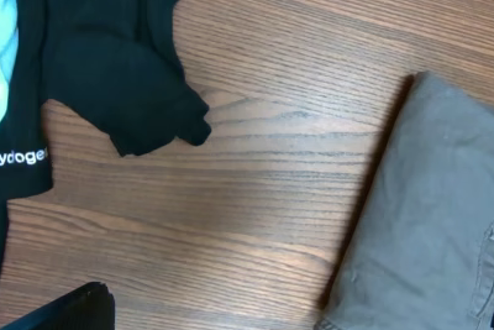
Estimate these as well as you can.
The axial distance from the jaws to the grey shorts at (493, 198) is 24.9 centimeters.
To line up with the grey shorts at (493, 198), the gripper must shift right.
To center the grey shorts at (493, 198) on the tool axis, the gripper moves 17.3 centimeters to the right and 11.9 centimeters down.
